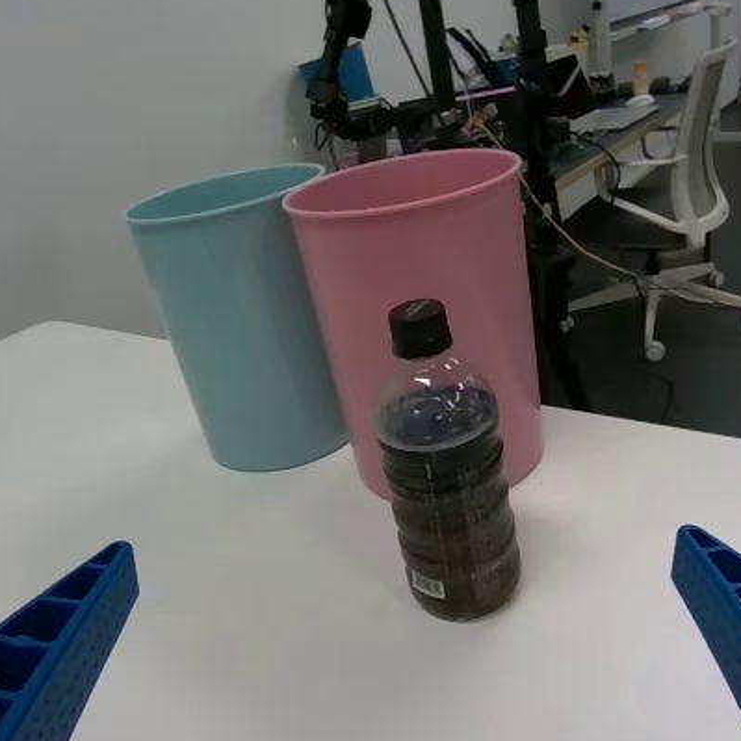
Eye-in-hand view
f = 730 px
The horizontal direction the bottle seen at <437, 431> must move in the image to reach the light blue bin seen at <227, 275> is left.
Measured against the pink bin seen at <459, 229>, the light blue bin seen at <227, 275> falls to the left in the image.
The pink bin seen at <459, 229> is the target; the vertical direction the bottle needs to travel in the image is up.
